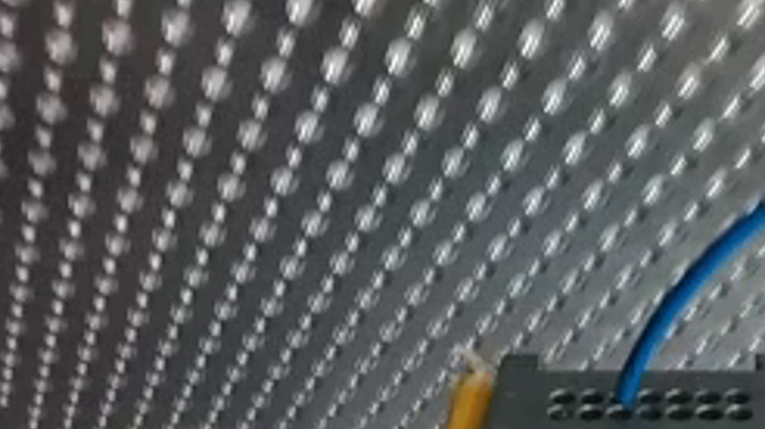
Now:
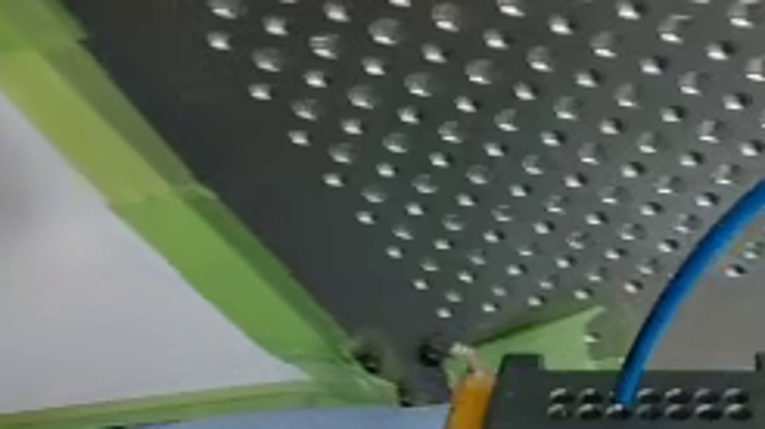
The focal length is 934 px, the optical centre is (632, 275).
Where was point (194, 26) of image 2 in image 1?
out of view
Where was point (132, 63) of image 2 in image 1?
out of view
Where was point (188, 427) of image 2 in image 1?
out of view
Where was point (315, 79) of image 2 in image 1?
out of view
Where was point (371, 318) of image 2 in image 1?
out of view
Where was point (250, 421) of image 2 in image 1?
out of view
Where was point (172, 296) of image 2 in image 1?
out of view
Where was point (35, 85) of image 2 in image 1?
out of view
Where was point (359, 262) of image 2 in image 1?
out of view
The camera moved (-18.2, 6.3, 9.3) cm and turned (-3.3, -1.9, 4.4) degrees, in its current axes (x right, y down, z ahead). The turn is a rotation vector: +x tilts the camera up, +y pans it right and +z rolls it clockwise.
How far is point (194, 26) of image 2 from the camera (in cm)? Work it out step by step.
Same point in image 1: out of view, so can't triangulate
Depth ~ 27.5 cm
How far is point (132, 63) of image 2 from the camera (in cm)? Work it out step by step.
Same point in image 1: out of view, so can't triangulate
Depth ~ 28.7 cm
